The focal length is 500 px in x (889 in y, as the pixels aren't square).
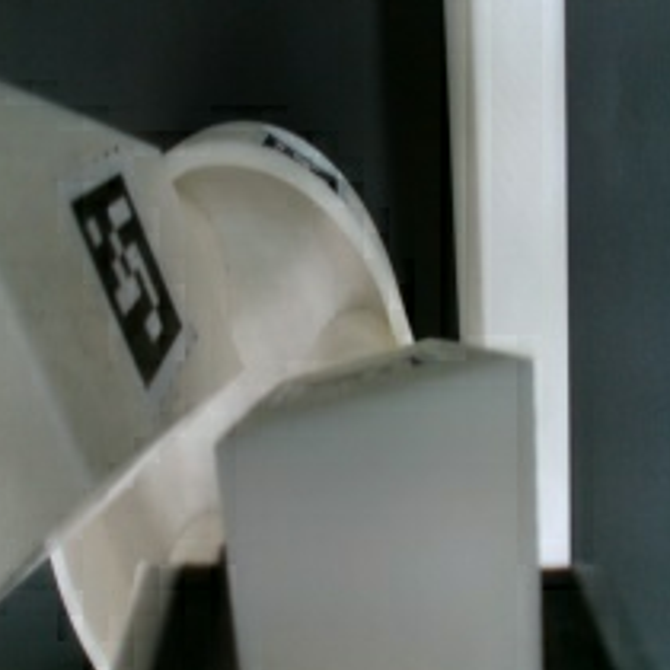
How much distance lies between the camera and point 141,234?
100mm

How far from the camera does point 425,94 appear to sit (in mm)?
143

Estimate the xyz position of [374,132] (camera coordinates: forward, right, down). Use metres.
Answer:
(0.145, 0.012, -0.033)

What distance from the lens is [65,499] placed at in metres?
0.065

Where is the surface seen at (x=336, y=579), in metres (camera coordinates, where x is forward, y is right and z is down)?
(0.064, 0.000, 0.017)

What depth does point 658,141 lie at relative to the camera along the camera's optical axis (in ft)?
0.475

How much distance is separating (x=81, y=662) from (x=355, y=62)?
0.147 meters

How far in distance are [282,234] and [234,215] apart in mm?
13

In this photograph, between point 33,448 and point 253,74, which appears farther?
point 253,74

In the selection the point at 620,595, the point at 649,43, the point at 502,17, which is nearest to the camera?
the point at 502,17

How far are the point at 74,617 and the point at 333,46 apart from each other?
114mm

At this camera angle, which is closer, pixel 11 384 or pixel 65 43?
pixel 11 384

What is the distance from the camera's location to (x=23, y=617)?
0.574ft

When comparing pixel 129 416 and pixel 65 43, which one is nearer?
pixel 129 416

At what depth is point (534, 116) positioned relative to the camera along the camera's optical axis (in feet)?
0.377

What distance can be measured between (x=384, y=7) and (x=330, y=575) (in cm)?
10.3

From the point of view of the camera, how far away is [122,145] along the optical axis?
4.13 inches

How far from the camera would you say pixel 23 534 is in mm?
66

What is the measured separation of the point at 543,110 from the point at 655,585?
0.113m

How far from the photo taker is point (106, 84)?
14.4 cm

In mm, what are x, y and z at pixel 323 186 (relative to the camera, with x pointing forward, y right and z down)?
(128, -3, -21)

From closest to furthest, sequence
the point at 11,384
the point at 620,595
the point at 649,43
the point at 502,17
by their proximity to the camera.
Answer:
the point at 11,384
the point at 502,17
the point at 649,43
the point at 620,595

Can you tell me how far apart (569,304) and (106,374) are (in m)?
0.131
